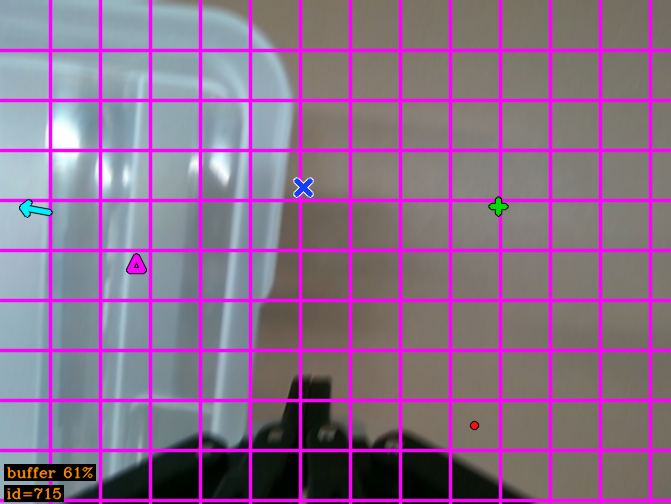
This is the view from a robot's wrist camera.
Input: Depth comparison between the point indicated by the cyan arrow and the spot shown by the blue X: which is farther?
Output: The spot shown by the blue X.
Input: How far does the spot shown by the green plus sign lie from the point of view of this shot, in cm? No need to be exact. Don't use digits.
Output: Thirty-two centimetres.
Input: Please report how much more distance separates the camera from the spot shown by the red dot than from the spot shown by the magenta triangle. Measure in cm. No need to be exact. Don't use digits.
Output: Eight centimetres.
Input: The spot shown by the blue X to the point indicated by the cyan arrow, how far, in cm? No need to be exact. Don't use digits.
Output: Nineteen centimetres.
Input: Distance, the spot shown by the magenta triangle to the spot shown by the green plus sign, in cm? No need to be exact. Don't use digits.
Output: Twenty-six centimetres.
